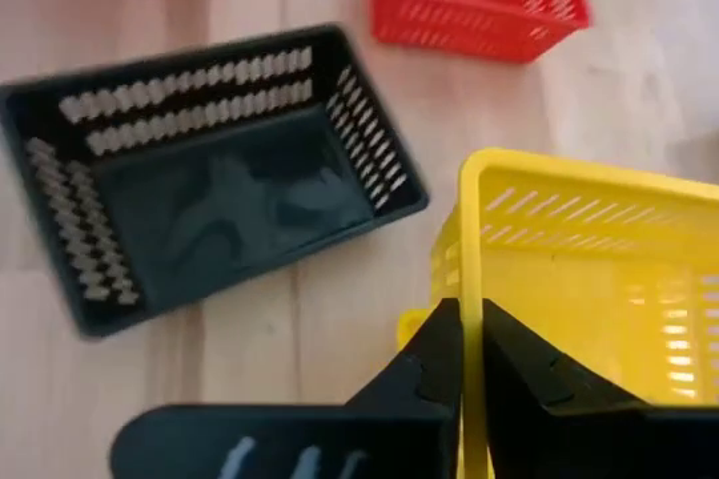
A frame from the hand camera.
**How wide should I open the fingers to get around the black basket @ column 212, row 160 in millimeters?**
The real width of the black basket @ column 212, row 160 is roughly 152 millimetres.

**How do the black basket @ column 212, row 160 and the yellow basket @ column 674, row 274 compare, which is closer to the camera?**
In the depth comparison of the black basket @ column 212, row 160 and the yellow basket @ column 674, row 274, the closer one is the yellow basket.

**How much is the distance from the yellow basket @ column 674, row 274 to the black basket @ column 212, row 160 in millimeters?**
The direct distance between the yellow basket @ column 674, row 274 and the black basket @ column 212, row 160 works out to 241 millimetres.

